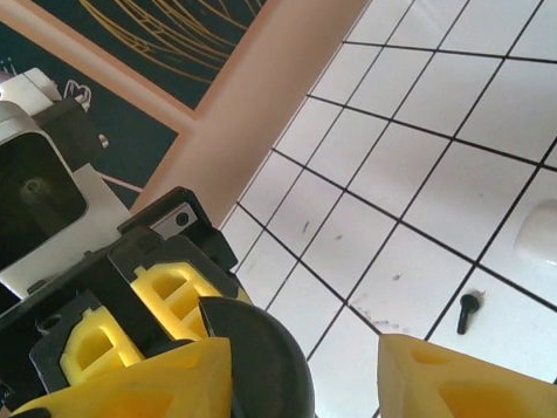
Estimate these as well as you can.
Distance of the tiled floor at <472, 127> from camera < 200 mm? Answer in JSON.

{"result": false}

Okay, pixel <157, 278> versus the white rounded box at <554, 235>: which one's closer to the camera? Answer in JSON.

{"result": "pixel <157, 278>"}

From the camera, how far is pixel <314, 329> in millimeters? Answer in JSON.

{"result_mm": 491}

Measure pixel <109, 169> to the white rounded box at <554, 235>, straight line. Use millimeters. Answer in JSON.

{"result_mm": 592}

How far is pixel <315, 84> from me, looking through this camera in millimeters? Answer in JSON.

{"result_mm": 713}

